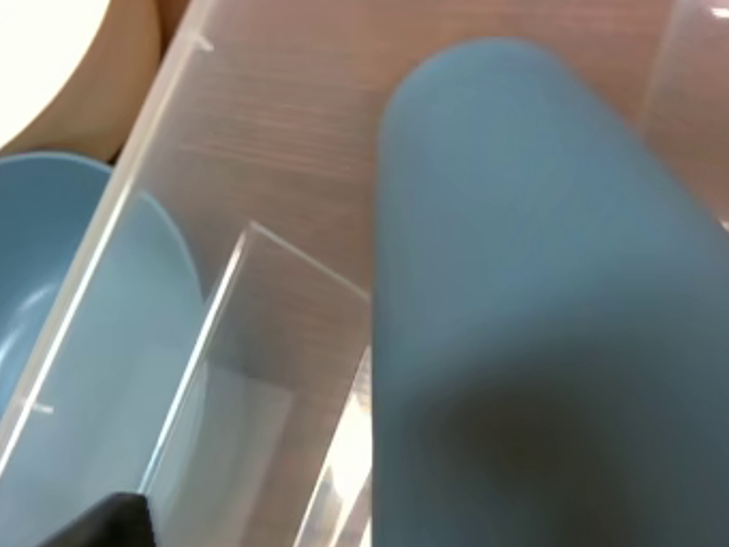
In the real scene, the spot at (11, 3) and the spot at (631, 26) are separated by 30 cm, point to point.
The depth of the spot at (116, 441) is 16 cm.
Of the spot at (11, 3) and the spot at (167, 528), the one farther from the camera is the spot at (11, 3).
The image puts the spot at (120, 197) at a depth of 14 cm.
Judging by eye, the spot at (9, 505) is 13 cm from the camera.
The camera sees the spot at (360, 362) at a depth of 26 cm.
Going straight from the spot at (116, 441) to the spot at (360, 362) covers 11 cm.
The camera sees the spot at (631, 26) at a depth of 27 cm.
